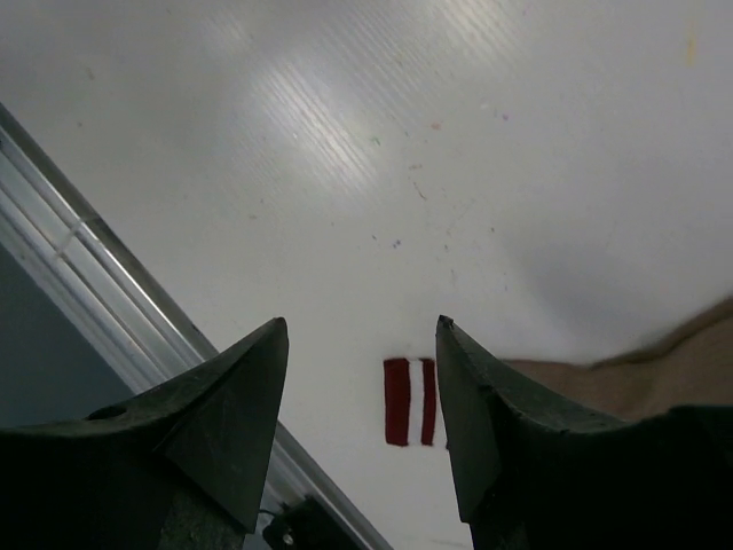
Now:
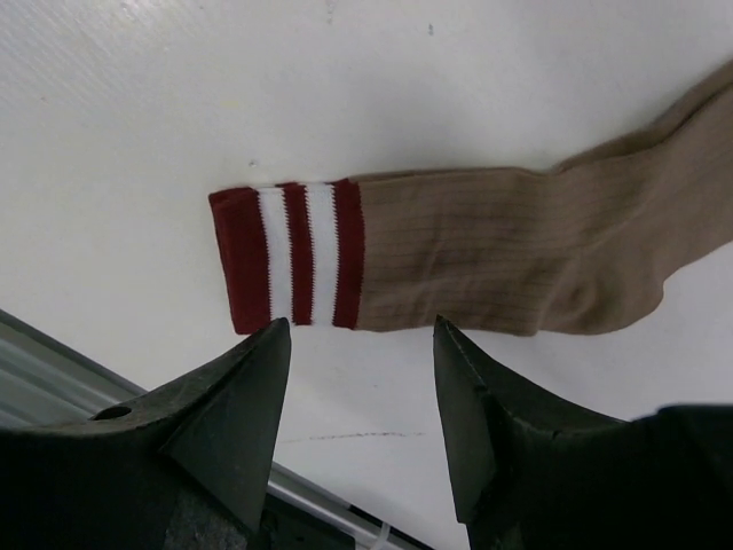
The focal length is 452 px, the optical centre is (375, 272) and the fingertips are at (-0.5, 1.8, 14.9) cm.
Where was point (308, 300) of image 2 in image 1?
[432, 428]
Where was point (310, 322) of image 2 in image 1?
[432, 444]
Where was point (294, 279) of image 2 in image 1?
[425, 414]
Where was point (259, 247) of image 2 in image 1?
[406, 392]
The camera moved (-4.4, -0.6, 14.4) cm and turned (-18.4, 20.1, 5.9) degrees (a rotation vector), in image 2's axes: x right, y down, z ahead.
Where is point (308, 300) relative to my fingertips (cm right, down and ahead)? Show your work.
Match in image 1: (432, 428)
Lens distortion: small
Without the rotation = (432, 428) rotated by (18.4, -20.1, -5.9) degrees = (279, 279)
Parallax in x = 279 - 308 = -29 px
Pixels from centre = 279 - 375 = -96 px
Depth = (focal length × move right - pixels from centre × move ahead) / parallax = (452 × (-4.4) - (-96) × 14.4) / (-29) = (-1988.8 - (-1382.4)) / (-29) = -606.4 / (-29) = 20.9 cm
Right of the camera = (x - centre x) × depth / focal length = (308 - 375) × 20.9 / 452 = -3.1 cm
Down from the camera = (y - centre y) × depth / focal length = (300 - 272) × 20.9 / 452 = 1.3 cm
From the fingertips = (right, down, depth) - fingertips = (-3.1, 1.3, 20.9) - (-0.5, 1.8, 14.9) = (-2.6, -0.5, 6.0) cm
Is that point where the fingertips would close? no
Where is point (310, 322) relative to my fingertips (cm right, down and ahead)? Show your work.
Match in image 1: (432, 444)
Lens distortion: small
Without the rotation = (432, 444) rotated by (18.4, -20.1, -5.9) degrees = (281, 293)
Parallax in x = 281 - 310 = -29 px
Pixels from centre = 281 - 375 = -94 px
Depth = (focal length × move right - pixels from centre × move ahead) / parallax = (452 × (-4.4) - (-94) × 14.4) / (-29) = (-1988.8 - (-1353.6)) / (-29) = -635.2 / (-29) = 21.9 cm
Right of the camera = (x - centre x) × depth / focal length = (310 - 375) × 21.9 / 452 = -3.1 cm
Down from the camera = (y - centre y) × depth / focal length = (322 - 272) × 21.9 / 452 = 2.4 cm
From the fingertips = (right, down, depth) - fingertips = (-3.1, 2.4, 21.9) - (-0.5, 1.8, 14.9) = (-2.6, 0.6, 7.0) cm
Is that point where the fingertips would close? no
